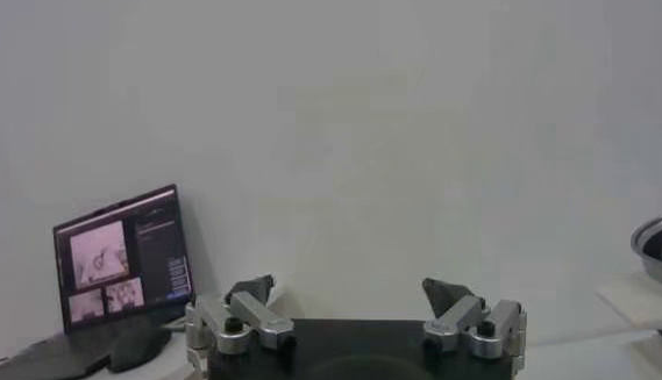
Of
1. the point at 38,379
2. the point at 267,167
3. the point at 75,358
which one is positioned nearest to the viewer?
the point at 38,379

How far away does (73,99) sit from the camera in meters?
0.872

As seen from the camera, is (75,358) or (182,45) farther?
(182,45)

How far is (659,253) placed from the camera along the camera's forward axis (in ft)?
1.180

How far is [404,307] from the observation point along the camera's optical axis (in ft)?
2.257

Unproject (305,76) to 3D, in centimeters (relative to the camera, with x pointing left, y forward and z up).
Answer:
(4.8, 71.7, 21.3)

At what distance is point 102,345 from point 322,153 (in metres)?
0.484

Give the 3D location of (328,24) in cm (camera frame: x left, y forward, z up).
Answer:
(0.4, 70.0, 30.2)

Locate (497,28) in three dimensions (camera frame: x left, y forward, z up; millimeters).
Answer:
(-272, 619, 264)

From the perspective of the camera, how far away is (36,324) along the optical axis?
36.37 inches

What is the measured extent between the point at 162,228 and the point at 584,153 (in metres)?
0.775

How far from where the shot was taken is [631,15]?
0.561 m

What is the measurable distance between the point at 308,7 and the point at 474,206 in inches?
18.41

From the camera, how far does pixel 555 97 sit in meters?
0.600

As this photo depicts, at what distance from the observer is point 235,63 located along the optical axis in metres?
0.756

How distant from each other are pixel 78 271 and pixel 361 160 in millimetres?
668

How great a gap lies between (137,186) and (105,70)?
10.59 inches

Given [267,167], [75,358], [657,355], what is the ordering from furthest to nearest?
[267,167], [75,358], [657,355]

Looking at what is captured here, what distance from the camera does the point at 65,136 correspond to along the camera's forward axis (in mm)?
882

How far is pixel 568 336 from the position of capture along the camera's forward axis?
0.612 metres

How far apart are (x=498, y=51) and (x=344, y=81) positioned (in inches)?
10.32

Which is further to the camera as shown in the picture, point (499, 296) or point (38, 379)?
point (499, 296)

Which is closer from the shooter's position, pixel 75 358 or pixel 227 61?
pixel 75 358
